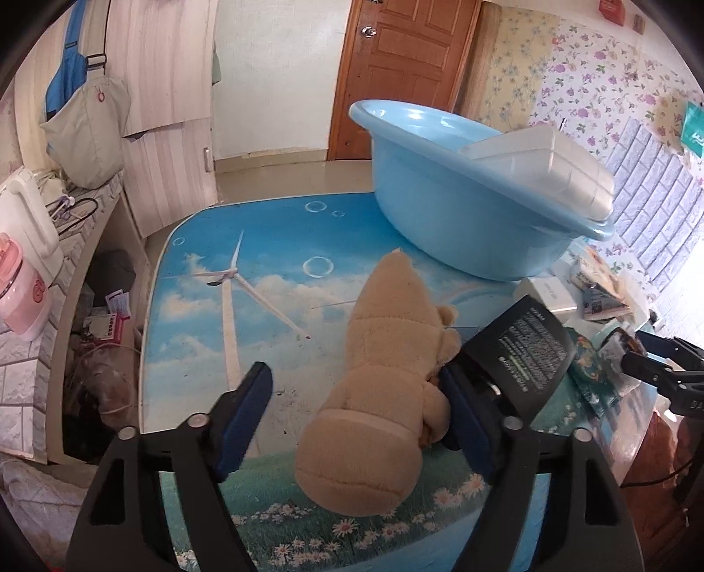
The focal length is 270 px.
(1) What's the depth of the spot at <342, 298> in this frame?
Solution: 0.172 metres
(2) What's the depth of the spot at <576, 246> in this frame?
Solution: 0.312 metres
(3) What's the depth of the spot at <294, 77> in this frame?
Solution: 1.062 metres
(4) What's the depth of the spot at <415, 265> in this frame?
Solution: 0.203 metres
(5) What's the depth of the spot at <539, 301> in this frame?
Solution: 0.169 metres
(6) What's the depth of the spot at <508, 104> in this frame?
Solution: 1.211 metres
